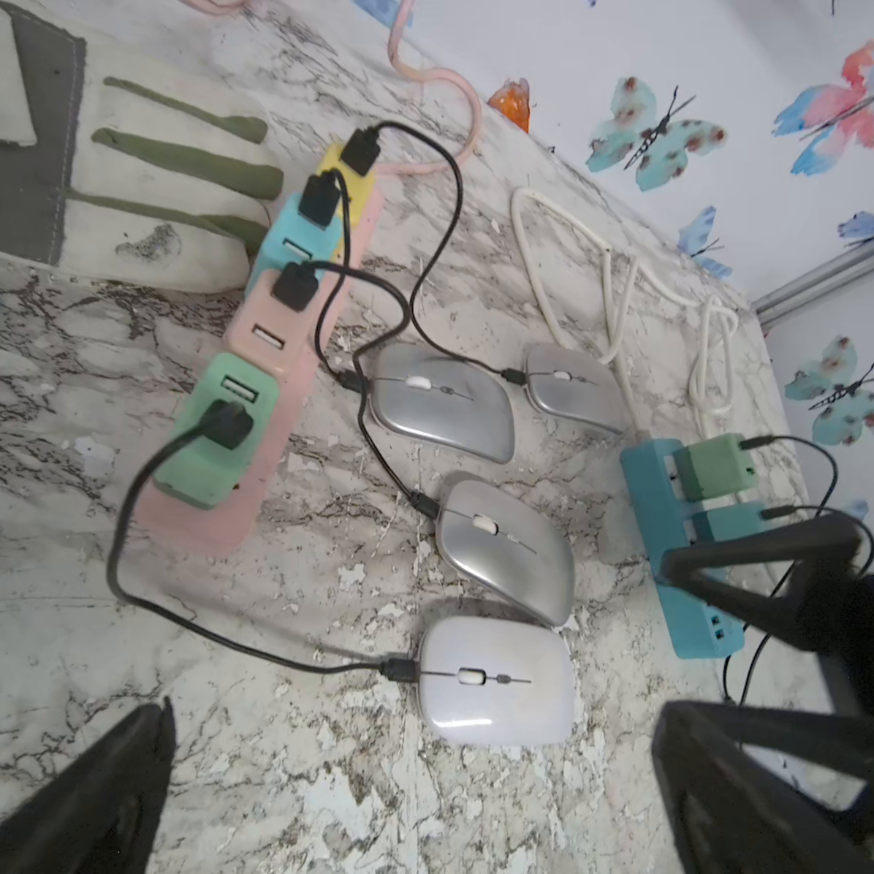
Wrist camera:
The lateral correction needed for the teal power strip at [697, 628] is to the right.
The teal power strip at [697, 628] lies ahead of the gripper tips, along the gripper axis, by 20.7 centimeters.
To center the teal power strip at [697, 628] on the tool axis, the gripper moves 21.9 centimeters to the right and 19.2 centimeters down.
